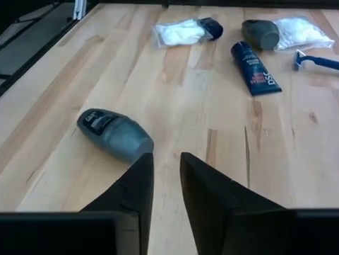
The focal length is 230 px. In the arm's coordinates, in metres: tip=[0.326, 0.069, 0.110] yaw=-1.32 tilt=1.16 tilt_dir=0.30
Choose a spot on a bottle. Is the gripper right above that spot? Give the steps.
Bottle: pixel (115, 133)
Going straight down, the gripper lands at: (176, 250)
Gap right in the image ≈ -0.054 m
Gap up in the image ≈ 0.100 m
Image right, in the arm's axes = (cos(yaw), sin(yaw)) = (cos(-1.32), sin(-1.32)) = (0.248, -0.969)
Image up, in the arm's axes = (-sin(yaw), cos(yaw)) = (0.969, 0.248)
Move = gap right × image right + gap up × image up = -0.054 × (0.248, -0.969) + 0.100 × (0.969, 0.248) = (0.084, 0.077) m
New position = tip + move = (0.326, 0.069) + (0.084, 0.077) = (0.410, 0.146) m
Length of the move = √(0.084² + 0.077²) = 0.114 m
Lined up (within 0.02 m)? 0.114 ≥ 0.02, so no
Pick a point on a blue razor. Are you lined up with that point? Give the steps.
Blue razor: pixel (333, 65)
Going straight down, the gripper lands at: (176, 250)
Gap right in the image ≈ 0.257 m
Gap up in the image ≈ 0.247 m
Image right, in the arm's axes = (cos(yaw), sin(yaw)) = (cos(-1.32), sin(-1.32)) = (0.248, -0.969)
Image up, in the arm's axes = (-sin(yaw), cos(yaw)) = (0.969, 0.248)
Move = gap right × image right + gap up × image up = 0.257 × (0.248, -0.969) + 0.247 × (0.969, 0.248) = (0.303, -0.188) m
New position = tip + move = (0.326, 0.069) + (0.303, -0.188) = (0.629, -0.119) m
Length of the move = √(0.303² + (-0.188)²) = 0.357 m
Lined up (within 0.02 m)? 0.357 ≥ 0.02, so no
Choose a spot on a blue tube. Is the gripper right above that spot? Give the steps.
Blue tube: pixel (255, 67)
Going straight down, the gripper lands at: (176, 250)
Gap right in the image ≈ 0.137 m
Gap up in the image ≈ 0.241 m
Image right, in the arm's axes = (cos(yaw), sin(yaw)) = (cos(-1.32), sin(-1.32)) = (0.248, -0.969)
Image up, in the arm's axes = (-sin(yaw), cos(yaw)) = (0.969, 0.248)
Move = gap right × image right + gap up × image up = 0.137 × (0.248, -0.969) + 0.241 × (0.969, 0.248) = (0.268, -0.073) m
New position = tip + move = (0.326, 0.069) + (0.268, -0.073) = (0.594, -0.004) m
Length of the move = √(0.268² + (-0.073)²) = 0.278 m
Lined up (within 0.02 m)? 0.278 ≥ 0.02, so no
